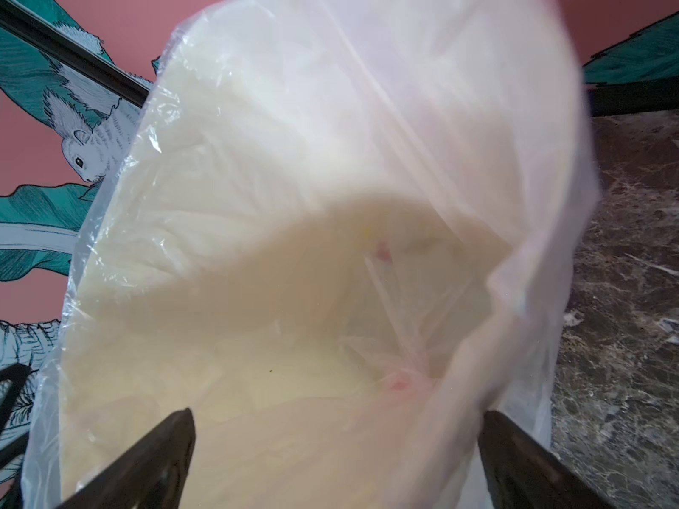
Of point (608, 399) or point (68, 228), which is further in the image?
point (68, 228)

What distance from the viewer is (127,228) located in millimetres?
197

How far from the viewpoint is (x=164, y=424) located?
8.1 centimetres

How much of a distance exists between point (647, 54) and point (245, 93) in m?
0.328

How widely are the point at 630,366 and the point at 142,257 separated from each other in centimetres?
36.9

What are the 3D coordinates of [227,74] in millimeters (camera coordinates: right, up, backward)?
(-67, 100, -172)

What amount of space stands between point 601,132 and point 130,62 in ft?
2.183

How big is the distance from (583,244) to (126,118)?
2.451 feet

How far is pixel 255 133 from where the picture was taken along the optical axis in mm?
198

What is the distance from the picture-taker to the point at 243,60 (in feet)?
0.539

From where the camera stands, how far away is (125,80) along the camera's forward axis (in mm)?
536

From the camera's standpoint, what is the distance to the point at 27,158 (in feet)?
1.544

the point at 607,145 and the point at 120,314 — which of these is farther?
the point at 607,145

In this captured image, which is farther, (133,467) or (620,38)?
(620,38)

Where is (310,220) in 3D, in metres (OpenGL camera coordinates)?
(-0.025, 0.027, -0.250)

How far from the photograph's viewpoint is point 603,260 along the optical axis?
237 millimetres

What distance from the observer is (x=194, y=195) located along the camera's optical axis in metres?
0.209

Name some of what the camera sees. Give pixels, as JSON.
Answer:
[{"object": "clear bag", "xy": [282, 264]}]
